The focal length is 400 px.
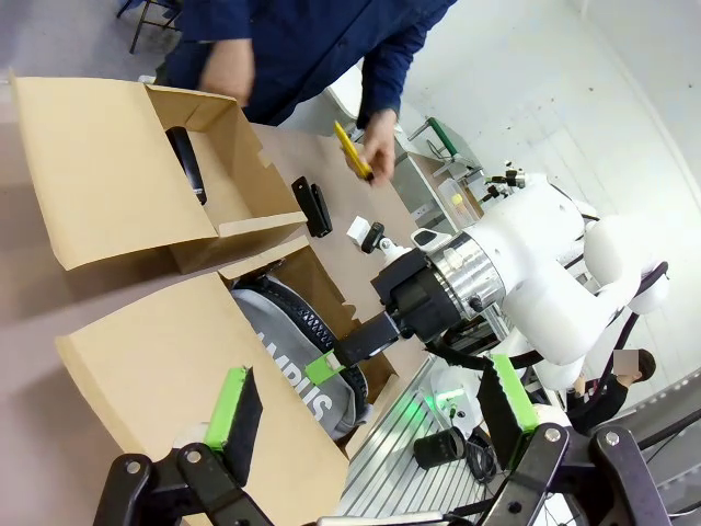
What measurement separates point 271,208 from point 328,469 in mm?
396

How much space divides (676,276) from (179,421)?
387.5 cm

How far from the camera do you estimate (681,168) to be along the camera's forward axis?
8.175ft

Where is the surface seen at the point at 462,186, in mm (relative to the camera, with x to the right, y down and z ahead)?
(662, -482, 2245)

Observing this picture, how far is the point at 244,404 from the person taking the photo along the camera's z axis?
0.389 ft

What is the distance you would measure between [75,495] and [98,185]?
278mm

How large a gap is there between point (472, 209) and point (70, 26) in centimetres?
236.7

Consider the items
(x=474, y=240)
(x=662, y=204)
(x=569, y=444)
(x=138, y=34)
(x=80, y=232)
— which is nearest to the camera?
(x=569, y=444)

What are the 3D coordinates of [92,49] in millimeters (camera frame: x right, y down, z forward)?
(-1189, -1010, 1358)

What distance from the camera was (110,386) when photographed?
0.22 meters

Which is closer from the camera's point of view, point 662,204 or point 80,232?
point 80,232

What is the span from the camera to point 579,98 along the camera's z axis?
9.296 ft

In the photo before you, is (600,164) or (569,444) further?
(600,164)

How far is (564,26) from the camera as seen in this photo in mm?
2725

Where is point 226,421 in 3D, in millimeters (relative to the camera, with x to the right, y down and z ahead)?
(-36, 44, 105)

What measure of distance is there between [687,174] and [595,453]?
381.9cm

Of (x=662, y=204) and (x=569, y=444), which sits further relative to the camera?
(x=662, y=204)

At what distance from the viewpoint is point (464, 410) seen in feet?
3.29

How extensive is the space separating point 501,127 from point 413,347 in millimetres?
3065

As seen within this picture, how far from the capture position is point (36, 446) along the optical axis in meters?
0.24

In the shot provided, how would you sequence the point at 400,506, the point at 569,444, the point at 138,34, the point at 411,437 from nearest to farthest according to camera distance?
1. the point at 569,444
2. the point at 400,506
3. the point at 411,437
4. the point at 138,34

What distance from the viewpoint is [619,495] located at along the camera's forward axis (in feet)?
0.22

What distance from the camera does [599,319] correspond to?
0.37 metres
